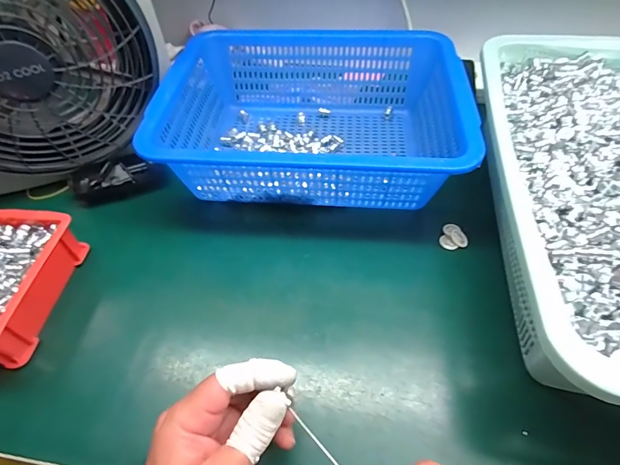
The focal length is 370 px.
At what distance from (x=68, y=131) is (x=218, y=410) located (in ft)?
1.328

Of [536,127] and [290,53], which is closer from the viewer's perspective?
[536,127]

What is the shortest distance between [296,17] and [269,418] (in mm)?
615

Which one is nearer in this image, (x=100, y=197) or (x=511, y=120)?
(x=511, y=120)

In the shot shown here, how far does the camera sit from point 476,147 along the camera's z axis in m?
0.357

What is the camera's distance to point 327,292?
38.6cm

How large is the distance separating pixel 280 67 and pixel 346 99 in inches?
4.26

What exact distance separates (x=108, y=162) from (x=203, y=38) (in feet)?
0.685

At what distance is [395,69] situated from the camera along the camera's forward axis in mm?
530

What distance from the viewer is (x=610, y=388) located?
8.55 inches

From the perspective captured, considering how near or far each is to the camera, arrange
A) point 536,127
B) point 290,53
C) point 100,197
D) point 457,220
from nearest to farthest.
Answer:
1. point 536,127
2. point 457,220
3. point 100,197
4. point 290,53

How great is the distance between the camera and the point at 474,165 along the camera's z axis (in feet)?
1.133

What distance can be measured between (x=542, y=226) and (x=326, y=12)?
0.494 metres

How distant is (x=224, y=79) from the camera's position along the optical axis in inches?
21.54

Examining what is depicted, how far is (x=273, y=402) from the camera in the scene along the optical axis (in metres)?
0.246

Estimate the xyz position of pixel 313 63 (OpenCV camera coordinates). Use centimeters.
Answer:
(0.5, -24.3, 53.8)

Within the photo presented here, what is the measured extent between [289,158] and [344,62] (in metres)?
0.257

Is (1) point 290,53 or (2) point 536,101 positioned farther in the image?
(1) point 290,53

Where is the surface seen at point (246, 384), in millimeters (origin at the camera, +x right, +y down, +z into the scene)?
(-42, 102, 251)

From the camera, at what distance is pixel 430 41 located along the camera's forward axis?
19.49 inches

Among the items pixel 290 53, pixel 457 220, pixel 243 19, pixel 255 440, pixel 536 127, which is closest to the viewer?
pixel 255 440

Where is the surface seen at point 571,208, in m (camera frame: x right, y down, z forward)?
(0.234, -0.021, 0.334)

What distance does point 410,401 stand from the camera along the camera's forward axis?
1.050 feet
